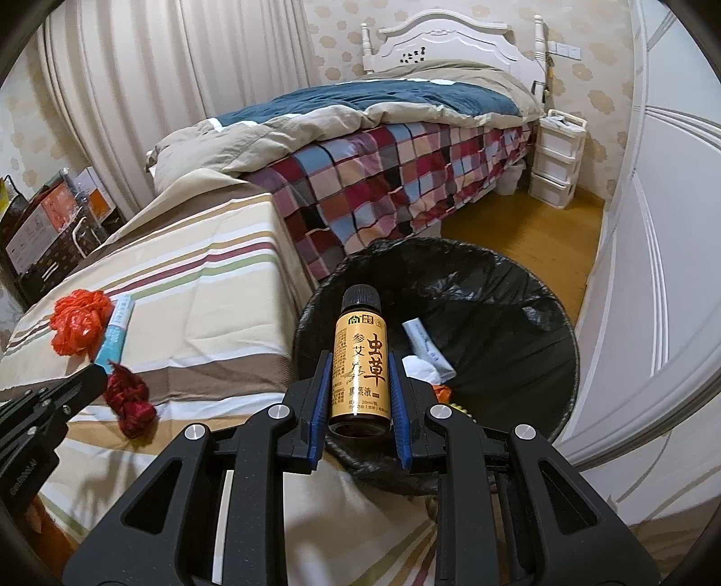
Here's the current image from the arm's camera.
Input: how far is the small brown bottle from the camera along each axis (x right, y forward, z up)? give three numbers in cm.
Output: [-0.1, 10.4, -2.7]
